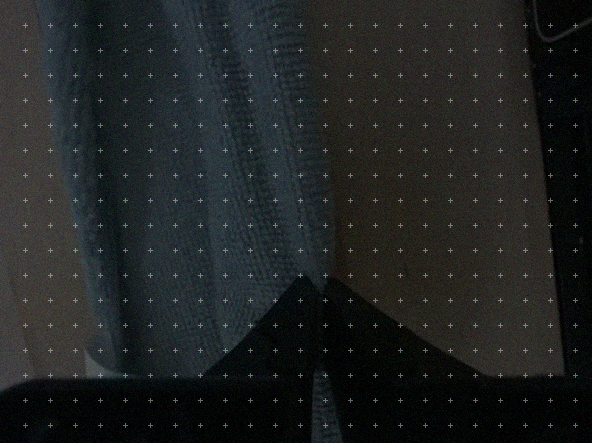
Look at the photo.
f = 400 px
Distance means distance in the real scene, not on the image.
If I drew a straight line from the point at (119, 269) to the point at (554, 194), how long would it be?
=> 0.143 m or so.
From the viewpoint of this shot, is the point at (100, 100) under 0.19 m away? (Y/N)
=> Y
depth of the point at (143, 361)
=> I'd say 0.133 m.
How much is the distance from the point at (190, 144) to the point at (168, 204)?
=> Approximately 0.021 m.
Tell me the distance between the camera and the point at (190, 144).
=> It's 0.126 m away.
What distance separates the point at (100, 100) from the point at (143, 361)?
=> I get 0.088 m.
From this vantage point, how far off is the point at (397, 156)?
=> Roughly 0.137 m.
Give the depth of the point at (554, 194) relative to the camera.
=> 0.128 m or so.
